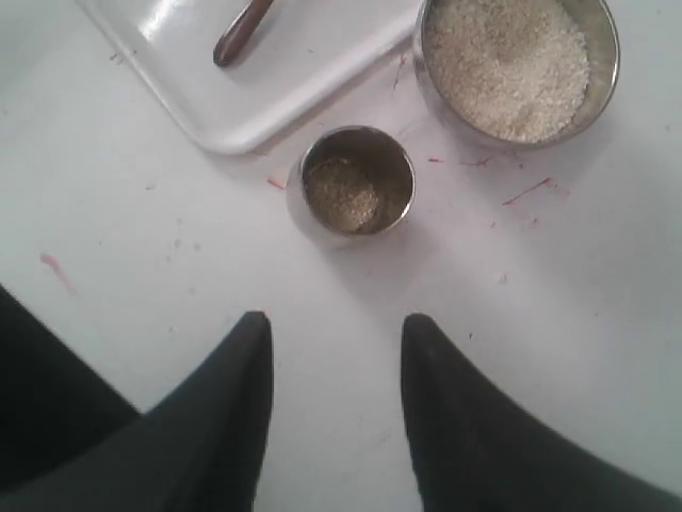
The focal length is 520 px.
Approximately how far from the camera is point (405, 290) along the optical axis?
0.387 meters

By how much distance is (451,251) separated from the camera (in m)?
0.398

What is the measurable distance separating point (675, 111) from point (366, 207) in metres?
0.296

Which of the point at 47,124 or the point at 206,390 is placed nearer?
the point at 206,390

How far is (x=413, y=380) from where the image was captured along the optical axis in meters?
0.107

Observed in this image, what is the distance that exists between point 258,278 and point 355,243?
0.075 meters

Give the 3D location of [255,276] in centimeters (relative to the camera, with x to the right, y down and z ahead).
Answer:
(-6.0, 3.1, 37.3)

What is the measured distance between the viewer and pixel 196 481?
6.3 cm

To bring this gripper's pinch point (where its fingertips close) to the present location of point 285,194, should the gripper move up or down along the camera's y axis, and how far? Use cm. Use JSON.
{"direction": "up", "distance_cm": 6.0}

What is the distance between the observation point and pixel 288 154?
38.6cm

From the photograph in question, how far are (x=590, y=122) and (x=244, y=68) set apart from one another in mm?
246

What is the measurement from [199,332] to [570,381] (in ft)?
0.900

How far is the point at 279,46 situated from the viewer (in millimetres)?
400

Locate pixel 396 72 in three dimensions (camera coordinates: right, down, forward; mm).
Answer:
(44, -124, 406)

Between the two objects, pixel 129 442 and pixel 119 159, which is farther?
pixel 119 159

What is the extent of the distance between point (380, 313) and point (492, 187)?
13.4cm

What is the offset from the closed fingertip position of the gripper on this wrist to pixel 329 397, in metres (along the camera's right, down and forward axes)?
(-0.007, 0.083, 0.247)

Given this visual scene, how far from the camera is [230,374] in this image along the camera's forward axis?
3.53 inches

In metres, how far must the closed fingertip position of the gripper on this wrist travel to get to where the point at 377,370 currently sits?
0.264

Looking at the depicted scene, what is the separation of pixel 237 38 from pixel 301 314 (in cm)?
20.5

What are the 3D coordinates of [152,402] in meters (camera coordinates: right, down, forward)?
(-0.124, 0.113, 0.351)

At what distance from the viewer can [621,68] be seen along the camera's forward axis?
45.5 centimetres

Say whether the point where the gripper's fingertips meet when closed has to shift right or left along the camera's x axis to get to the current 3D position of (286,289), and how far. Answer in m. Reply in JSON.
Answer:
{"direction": "left", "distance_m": 0.038}

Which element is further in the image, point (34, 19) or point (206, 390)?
point (34, 19)

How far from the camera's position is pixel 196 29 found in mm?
396
